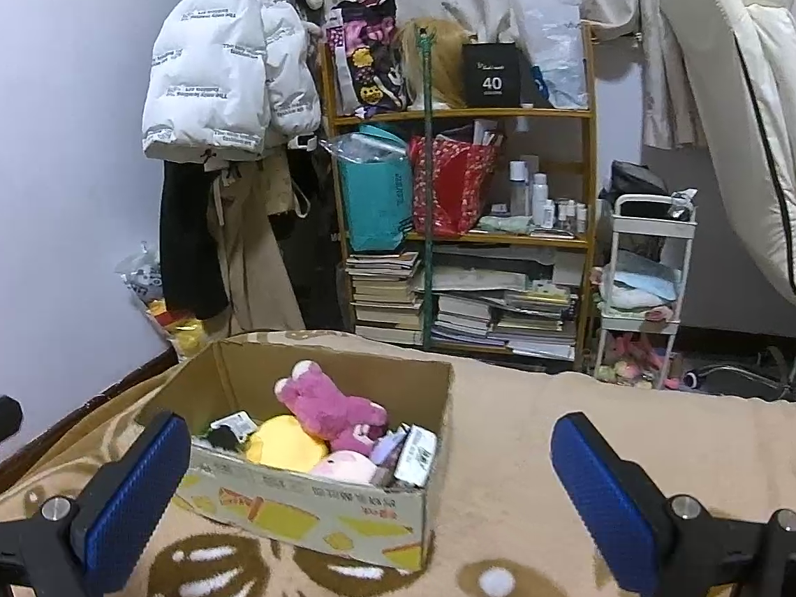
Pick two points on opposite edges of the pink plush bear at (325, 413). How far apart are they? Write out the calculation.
True size ≈ 4.5 cm
Endpoints: (312, 434), (340, 391)
Size in pixels = √((340 - 312)² + (434 - 391)²) = 51 px
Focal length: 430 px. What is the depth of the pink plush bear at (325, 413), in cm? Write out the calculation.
Distance = focal length · true size / size in pixels = 430 · 4.5 / 51 = 37.9 cm
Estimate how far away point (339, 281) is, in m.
1.27
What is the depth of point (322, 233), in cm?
129.9
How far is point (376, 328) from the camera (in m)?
1.27
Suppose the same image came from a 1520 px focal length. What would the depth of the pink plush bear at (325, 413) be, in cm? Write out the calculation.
Distance = focal length · true size / size in pixels = 1520 · 4.5 / 51 = 134.1 cm
